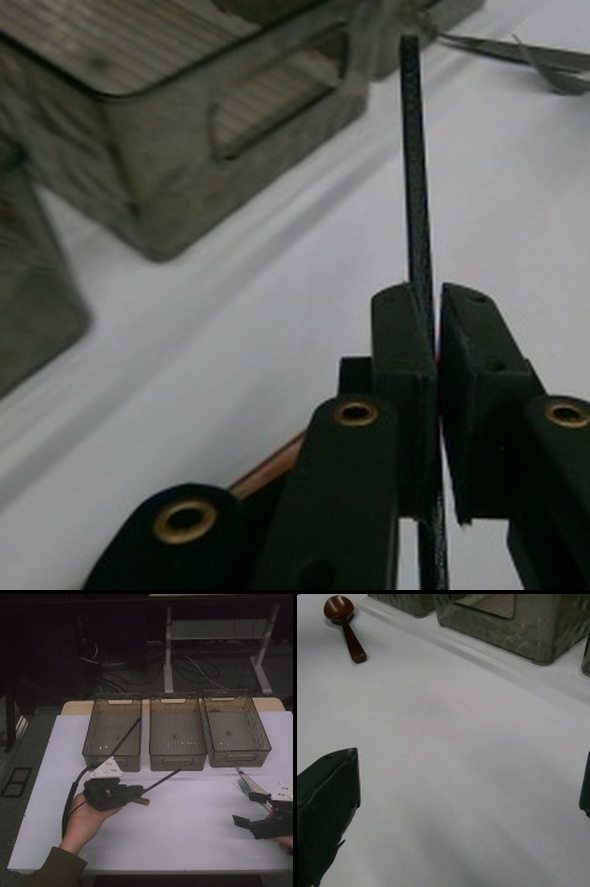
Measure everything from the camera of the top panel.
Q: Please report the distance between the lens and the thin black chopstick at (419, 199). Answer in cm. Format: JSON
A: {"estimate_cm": 12.5}
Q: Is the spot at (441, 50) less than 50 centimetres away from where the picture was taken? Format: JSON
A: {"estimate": true}
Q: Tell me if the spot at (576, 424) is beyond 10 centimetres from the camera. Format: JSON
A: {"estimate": false}
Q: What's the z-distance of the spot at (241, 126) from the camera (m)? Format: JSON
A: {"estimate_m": 0.222}
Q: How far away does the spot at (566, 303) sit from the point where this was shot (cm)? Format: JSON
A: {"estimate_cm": 22.1}
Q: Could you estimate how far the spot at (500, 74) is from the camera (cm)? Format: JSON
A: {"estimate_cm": 32.3}
